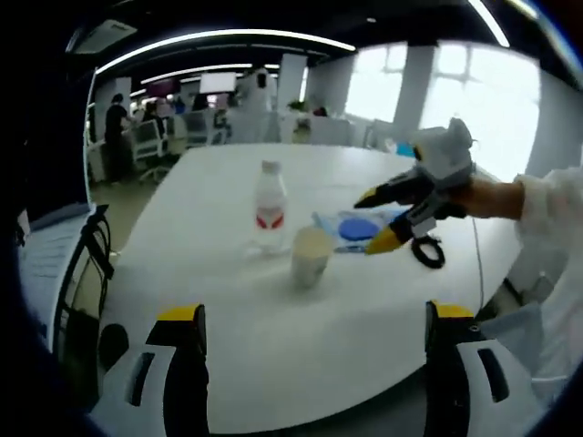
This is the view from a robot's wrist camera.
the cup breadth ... 2.0 inches
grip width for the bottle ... 1.9 inches
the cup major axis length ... 3.9 inches
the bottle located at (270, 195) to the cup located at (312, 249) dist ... 4.1 inches
